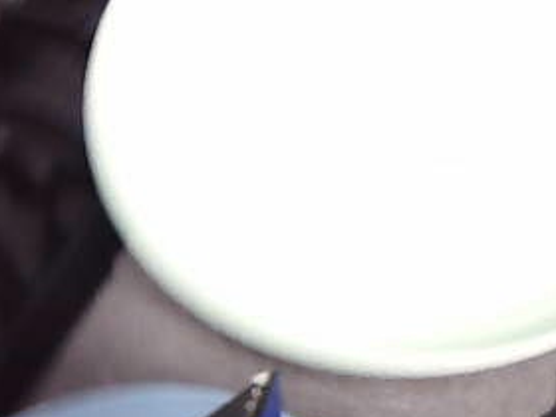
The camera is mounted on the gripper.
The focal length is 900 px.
Between the point at (533, 259) and the point at (22, 320), the one more in the foreground is the point at (533, 259).
In camera coordinates, the green plate near (421, 92) has a depth of 12.2 in.
In camera coordinates, the point at (497, 124) has a depth of 11.8 in.
Going straight from the point at (76, 24) to the green plate near (421, 92) covers 4.7 in.
Measured point to point, the point at (157, 58) and the point at (143, 408) are 4.6 in apart.
The distance from the point at (497, 124) to the point at (22, 320) is 6.9 in.
From the viewpoint of this photo, the point at (320, 217) is 12.1 in away.
